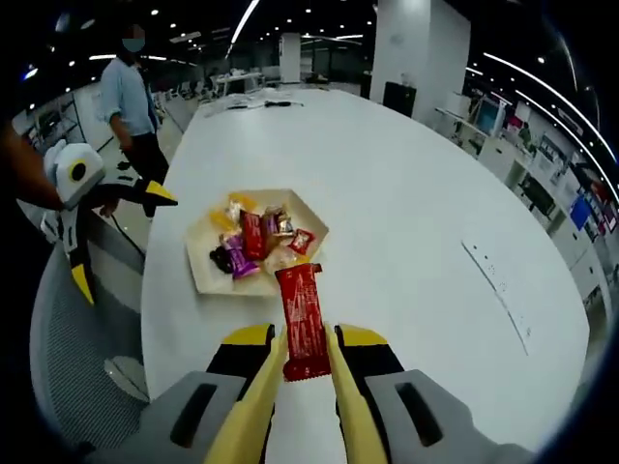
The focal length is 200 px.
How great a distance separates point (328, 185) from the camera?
1.392ft

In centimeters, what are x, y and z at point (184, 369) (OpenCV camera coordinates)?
(-15.2, 16.7, 18.1)

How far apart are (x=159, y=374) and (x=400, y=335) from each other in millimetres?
323

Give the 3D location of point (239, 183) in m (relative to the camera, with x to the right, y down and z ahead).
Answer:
(-0.147, -0.117, 0.425)

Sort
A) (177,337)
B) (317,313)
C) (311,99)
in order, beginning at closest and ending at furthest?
(317,313)
(177,337)
(311,99)

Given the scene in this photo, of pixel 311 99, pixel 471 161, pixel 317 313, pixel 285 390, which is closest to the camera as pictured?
pixel 317 313

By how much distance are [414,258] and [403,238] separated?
0.044 m

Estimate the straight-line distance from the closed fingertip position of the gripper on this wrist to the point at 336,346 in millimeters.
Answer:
48

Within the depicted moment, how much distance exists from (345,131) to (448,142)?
55.4cm

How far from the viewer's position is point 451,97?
1512 mm

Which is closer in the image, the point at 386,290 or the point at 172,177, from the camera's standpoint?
the point at 386,290

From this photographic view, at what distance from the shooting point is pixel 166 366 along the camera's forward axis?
0.178 metres

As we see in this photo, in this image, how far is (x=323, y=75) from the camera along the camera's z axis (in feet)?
13.859

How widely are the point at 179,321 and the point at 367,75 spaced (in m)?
3.806

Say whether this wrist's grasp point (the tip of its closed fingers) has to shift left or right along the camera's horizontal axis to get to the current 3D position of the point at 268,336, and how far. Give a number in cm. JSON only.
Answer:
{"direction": "left", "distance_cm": 2.9}

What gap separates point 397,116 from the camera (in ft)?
3.027

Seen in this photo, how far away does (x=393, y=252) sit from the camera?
0.309 meters

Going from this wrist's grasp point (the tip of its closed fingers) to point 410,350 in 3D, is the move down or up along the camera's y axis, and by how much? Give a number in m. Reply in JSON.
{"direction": "down", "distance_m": 0.090}

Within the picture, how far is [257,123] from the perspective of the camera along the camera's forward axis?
715 mm

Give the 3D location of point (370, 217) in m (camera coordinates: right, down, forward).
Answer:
(0.119, -0.033, 0.360)

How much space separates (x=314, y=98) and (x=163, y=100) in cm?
553.0

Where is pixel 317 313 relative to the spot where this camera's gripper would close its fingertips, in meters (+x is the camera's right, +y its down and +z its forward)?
(-0.003, 0.000, 0.012)

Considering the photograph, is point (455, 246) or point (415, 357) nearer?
point (415, 357)

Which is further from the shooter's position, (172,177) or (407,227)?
(172,177)

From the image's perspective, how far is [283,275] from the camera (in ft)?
0.514

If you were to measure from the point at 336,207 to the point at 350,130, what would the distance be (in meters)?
0.450

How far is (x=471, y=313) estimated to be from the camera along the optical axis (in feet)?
0.748
